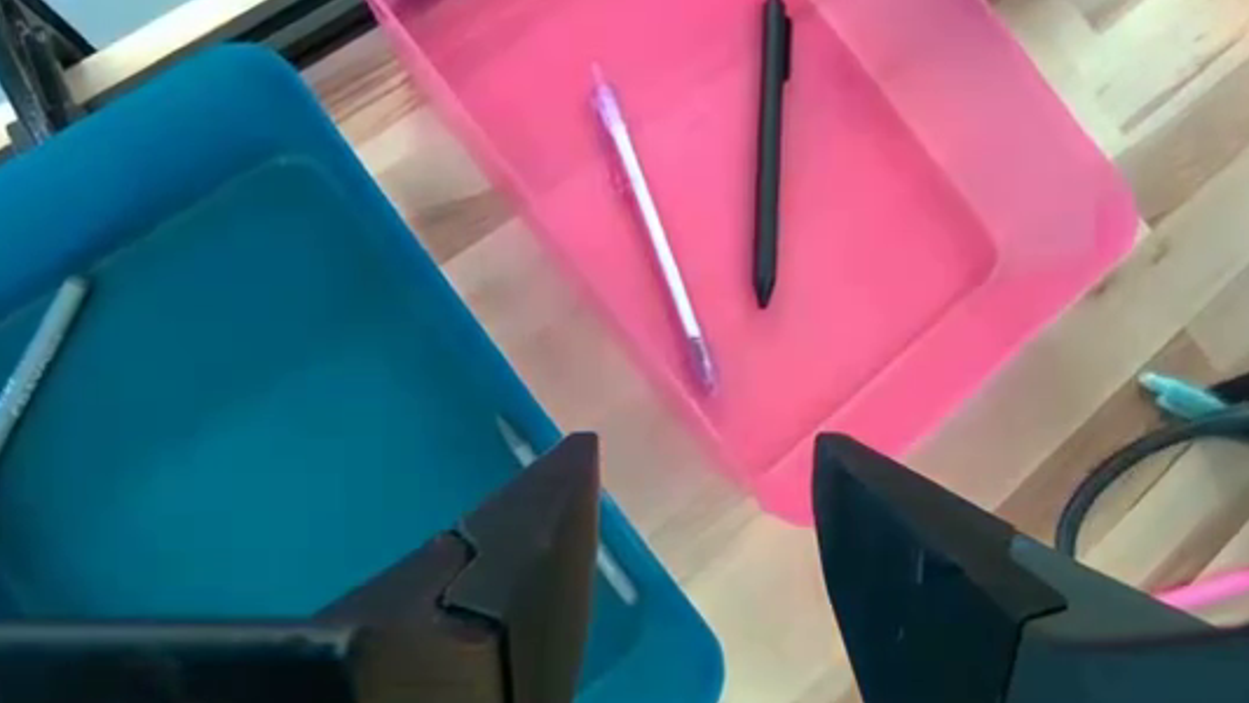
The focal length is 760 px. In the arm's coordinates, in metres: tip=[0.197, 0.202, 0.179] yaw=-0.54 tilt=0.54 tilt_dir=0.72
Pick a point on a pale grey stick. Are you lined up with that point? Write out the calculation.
Pale grey stick: at (5, 413)
Where the gripper would land: (588, 467)
Error right in the image: about -0.204 m
Error up in the image: about 0.019 m
Image right, in the arm's axes = (cos(yaw), sin(yaw)) = (cos(-0.54), sin(-0.54)) = (0.858, -0.514)
Image up, in the arm's axes = (-sin(yaw), cos(yaw)) = (0.514, 0.858)
Move = error right * image right + error up * image up = -0.204 * (0.858, -0.514) + 0.019 * (0.514, 0.858) = (-0.165, 0.121) m
New position = tip + move = (0.197, 0.202) + (-0.165, 0.121) = (0.032, 0.323) m
Distance to move = sqrt((-0.165)^2 + 0.121^2) = 0.205 m
Lined up (within 0.02 m)? 0.205 >= 0.02, so no
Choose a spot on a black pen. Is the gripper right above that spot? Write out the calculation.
Black pen: at (776, 24)
Where the gripper would land: (588, 467)
Error right in the image: about 0.080 m
Error up in the image: about 0.191 m
Image right, in the arm's axes = (cos(yaw), sin(yaw)) = (cos(-0.54), sin(-0.54)) = (0.858, -0.514)
Image up, in the arm's axes = (-sin(yaw), cos(yaw)) = (0.514, 0.858)
Move = error right * image right + error up * image up = 0.080 * (0.858, -0.514) + 0.191 * (0.514, 0.858) = (0.167, 0.123) m
New position = tip + move = (0.197, 0.202) + (0.167, 0.123) = (0.364, 0.325) m
Distance to move = sqrt(0.167^2 + 0.123^2) = 0.207 m
Lined up (within 0.02 m)? 0.207 >= 0.02, so no
